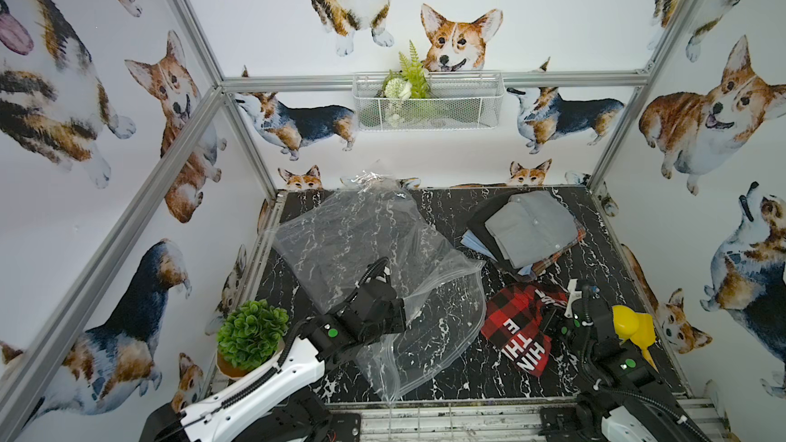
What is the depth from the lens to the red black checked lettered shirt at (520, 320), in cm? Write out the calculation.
Real size ≈ 21.6 cm
Edge pixels: (507, 359), (532, 282)
Size in the image = √((532 − 507)² + (359 − 282)²) = 81 px
Focal length ≈ 340 px
Depth = focal length × real size / size in the image = 340 × 21.6 / 81 = 90.7 cm
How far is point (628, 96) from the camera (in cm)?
102.3
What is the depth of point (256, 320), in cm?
74.2
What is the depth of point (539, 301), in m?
0.857
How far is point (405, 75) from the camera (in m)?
0.833
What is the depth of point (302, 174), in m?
1.217
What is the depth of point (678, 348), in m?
0.894
